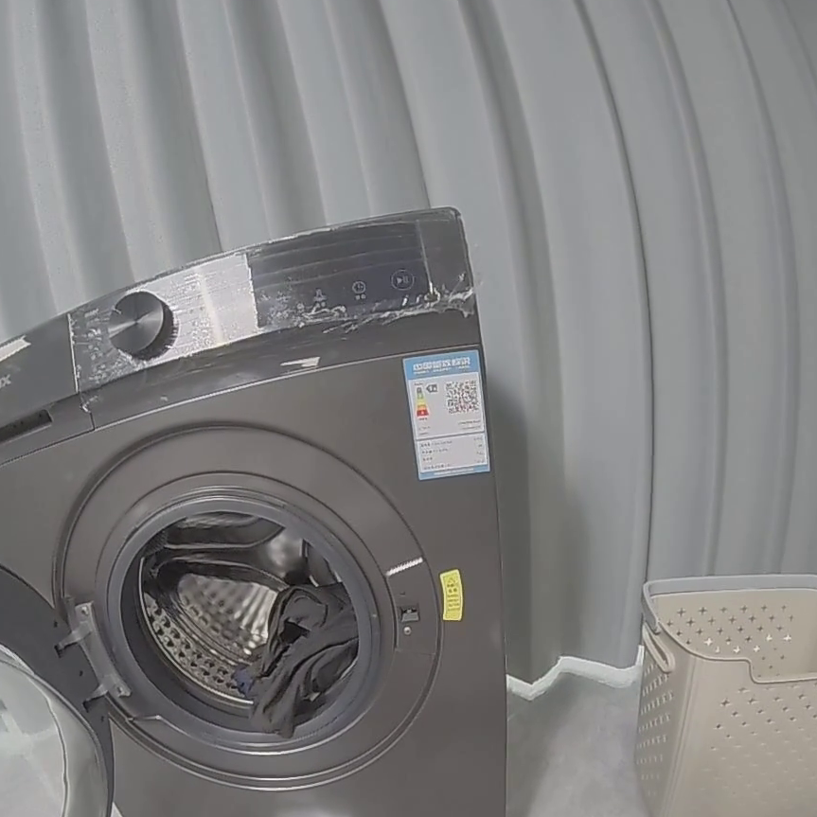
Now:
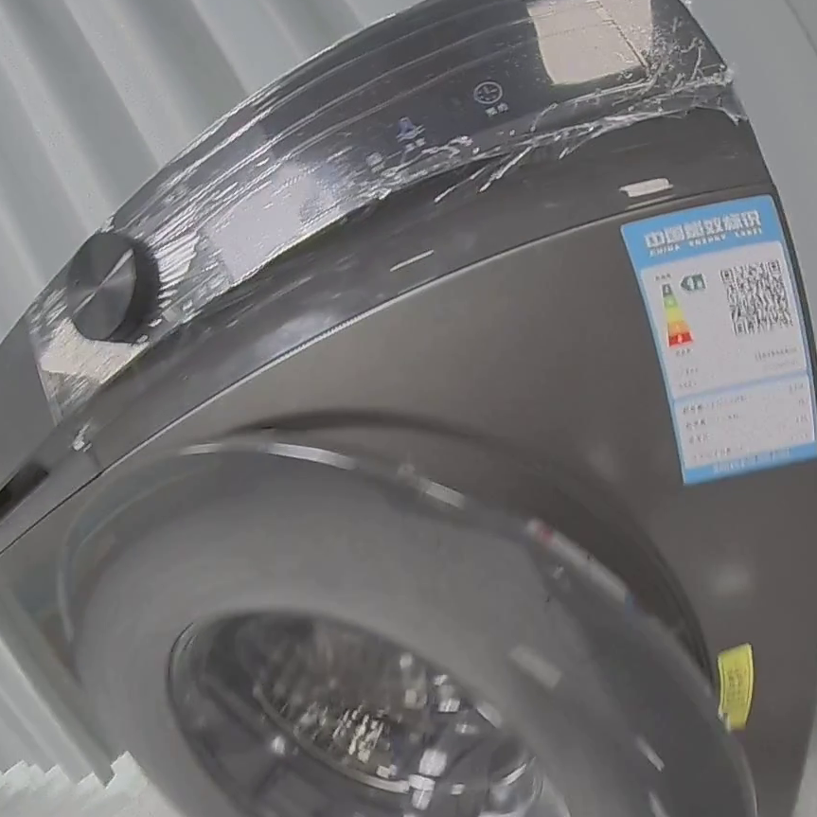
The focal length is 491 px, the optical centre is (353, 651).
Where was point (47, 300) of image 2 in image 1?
[88, 313]
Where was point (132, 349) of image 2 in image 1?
[145, 362]
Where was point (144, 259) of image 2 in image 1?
[169, 316]
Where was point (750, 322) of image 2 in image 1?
[457, 407]
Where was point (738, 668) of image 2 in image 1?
[452, 583]
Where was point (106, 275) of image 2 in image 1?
[142, 316]
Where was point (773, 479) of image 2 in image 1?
[463, 481]
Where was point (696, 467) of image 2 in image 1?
[425, 472]
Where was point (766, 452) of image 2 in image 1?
[460, 467]
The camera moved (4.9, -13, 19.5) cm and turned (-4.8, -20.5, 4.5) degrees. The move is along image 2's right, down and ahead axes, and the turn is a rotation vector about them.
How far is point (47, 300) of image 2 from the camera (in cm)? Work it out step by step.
Same point in image 1: (88, 313)
Lens distortion: too large to triangulate
Estimated depth ≈ 22.9 cm
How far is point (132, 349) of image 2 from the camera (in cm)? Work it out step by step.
Same point in image 1: (145, 362)
Lens distortion: too large to triangulate
Estimated depth ≈ 22.4 cm
